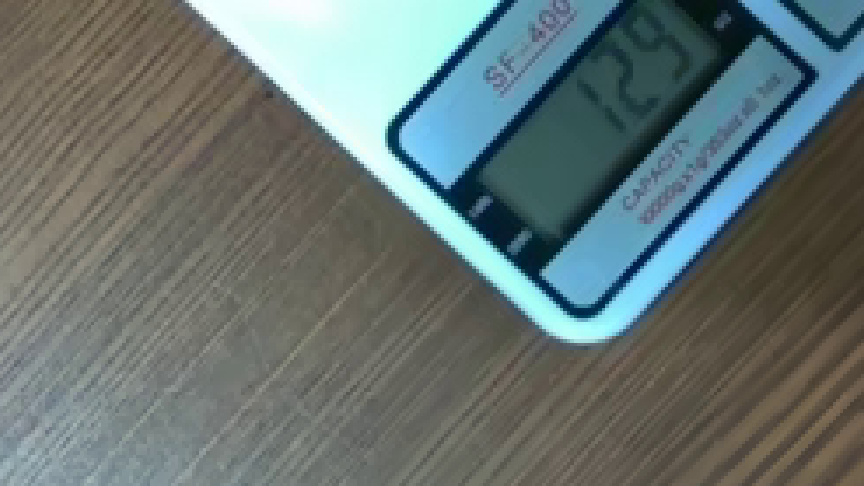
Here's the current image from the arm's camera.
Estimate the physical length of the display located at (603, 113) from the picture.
In real life, the display located at (603, 113) is about 5.1cm long.
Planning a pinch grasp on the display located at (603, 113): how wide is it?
Side to side, the width of the display located at (603, 113) is about 2.1cm.
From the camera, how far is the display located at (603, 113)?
Looking through the camera, the display located at (603, 113) is about 22.3cm away.
